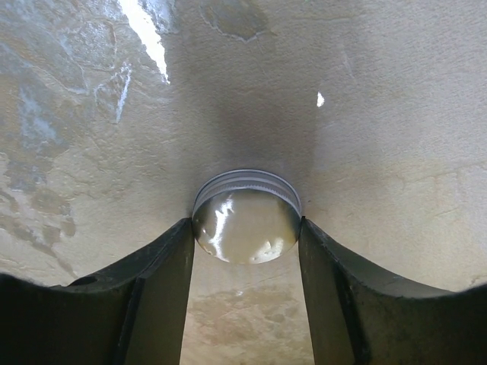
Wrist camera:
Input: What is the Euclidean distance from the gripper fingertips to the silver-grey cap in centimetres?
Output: 1.2
